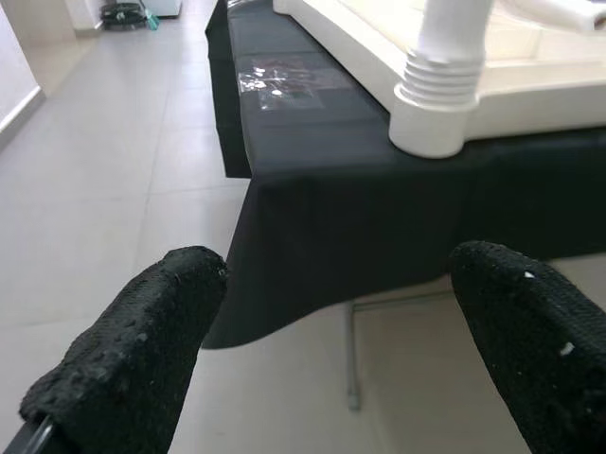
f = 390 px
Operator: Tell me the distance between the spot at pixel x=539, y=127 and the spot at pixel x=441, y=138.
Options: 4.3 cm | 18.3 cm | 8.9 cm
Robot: 8.9 cm
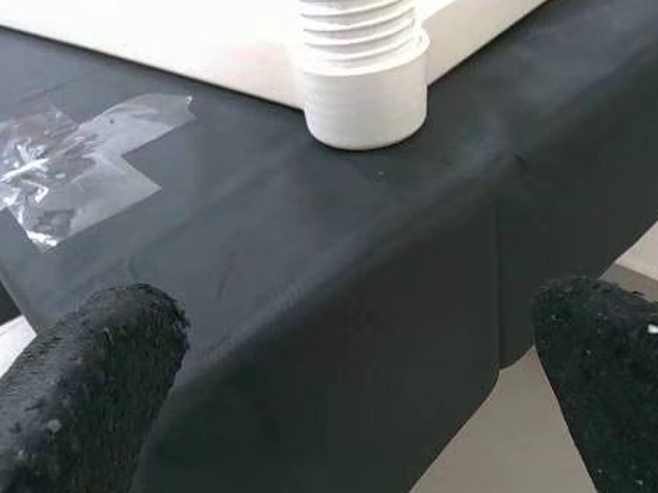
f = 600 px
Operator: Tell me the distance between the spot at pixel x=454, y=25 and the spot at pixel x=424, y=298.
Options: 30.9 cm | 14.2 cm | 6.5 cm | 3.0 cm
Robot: 14.2 cm
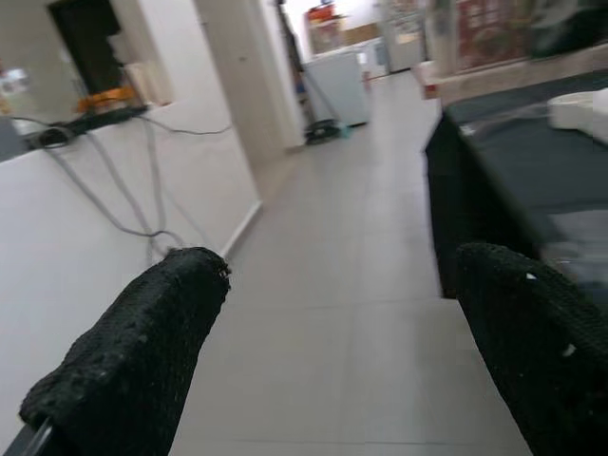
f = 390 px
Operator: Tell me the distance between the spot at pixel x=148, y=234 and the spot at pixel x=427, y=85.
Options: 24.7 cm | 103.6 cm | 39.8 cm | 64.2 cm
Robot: 103.6 cm
